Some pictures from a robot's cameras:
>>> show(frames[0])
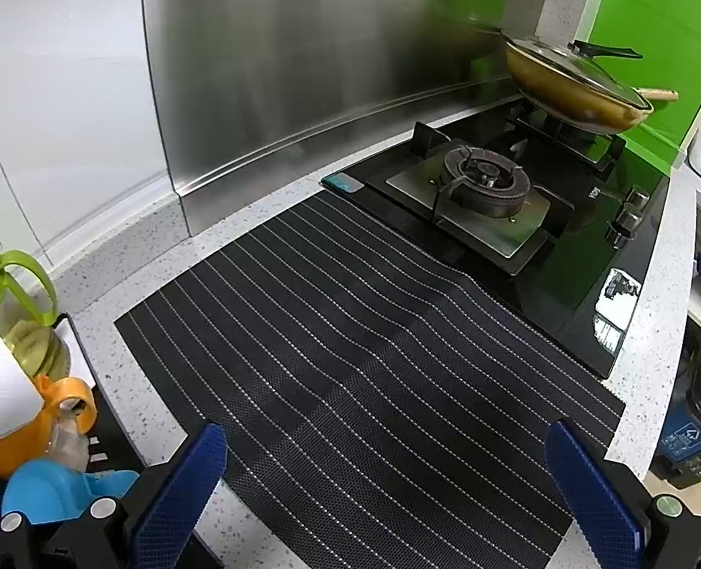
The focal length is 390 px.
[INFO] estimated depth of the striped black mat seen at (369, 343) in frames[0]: 34 cm
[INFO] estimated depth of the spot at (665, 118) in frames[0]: 69 cm
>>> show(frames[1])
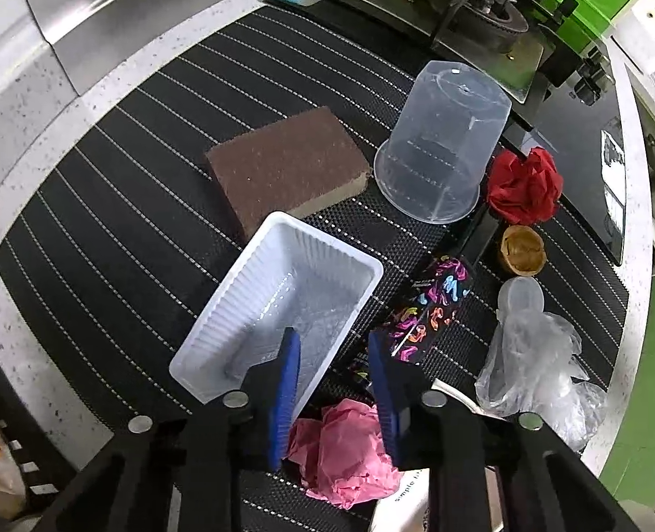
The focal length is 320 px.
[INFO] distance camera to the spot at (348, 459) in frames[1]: 11 cm
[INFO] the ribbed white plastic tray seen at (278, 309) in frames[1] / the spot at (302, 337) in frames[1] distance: 2 cm
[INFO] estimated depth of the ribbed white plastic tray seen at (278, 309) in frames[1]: 15 cm
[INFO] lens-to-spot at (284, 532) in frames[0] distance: 23 cm
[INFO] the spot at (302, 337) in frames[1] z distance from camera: 15 cm
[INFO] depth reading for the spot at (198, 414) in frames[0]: 29 cm
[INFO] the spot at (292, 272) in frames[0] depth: 40 cm
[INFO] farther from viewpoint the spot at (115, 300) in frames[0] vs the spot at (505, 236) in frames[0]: the spot at (505, 236) in frames[0]
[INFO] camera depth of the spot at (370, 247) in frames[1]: 17 cm
